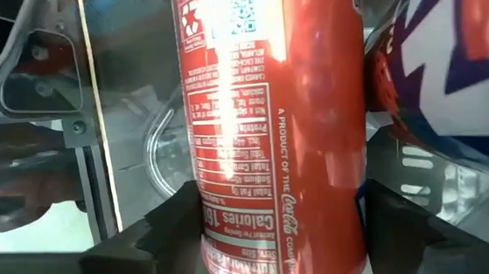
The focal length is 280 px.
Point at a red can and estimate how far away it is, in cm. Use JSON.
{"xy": [269, 41], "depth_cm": 7.0}
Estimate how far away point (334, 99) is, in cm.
7.5
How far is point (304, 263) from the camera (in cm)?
7.7
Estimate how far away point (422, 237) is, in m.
0.064
